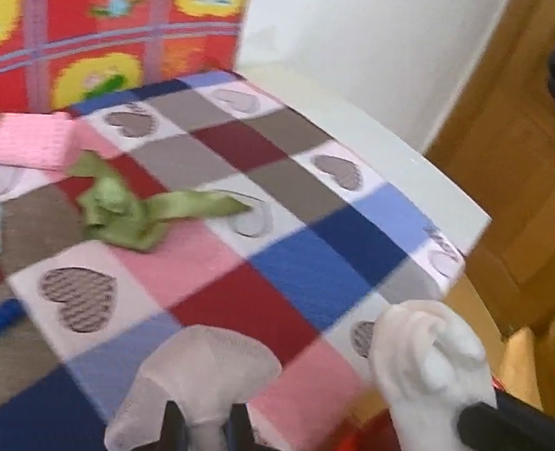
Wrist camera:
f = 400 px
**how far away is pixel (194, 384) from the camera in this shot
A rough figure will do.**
0.11 metres.

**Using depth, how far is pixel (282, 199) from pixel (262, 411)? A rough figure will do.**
0.19 metres.

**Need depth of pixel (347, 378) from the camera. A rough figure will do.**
0.25 metres.

